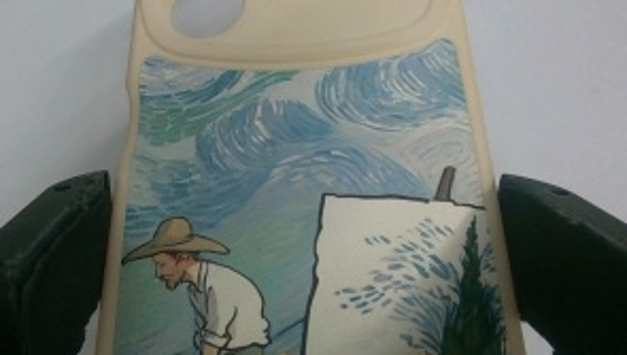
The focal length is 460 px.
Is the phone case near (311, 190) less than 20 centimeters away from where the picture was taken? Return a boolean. true
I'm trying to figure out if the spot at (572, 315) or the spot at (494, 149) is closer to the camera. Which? The spot at (572, 315) is nearer.
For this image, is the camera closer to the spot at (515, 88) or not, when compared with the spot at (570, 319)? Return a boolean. false
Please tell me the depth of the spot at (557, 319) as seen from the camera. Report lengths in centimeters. 8 centimeters, roughly.
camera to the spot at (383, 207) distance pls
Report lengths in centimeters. Maybe 8 centimeters.
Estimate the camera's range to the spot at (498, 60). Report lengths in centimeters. 19 centimeters, roughly.
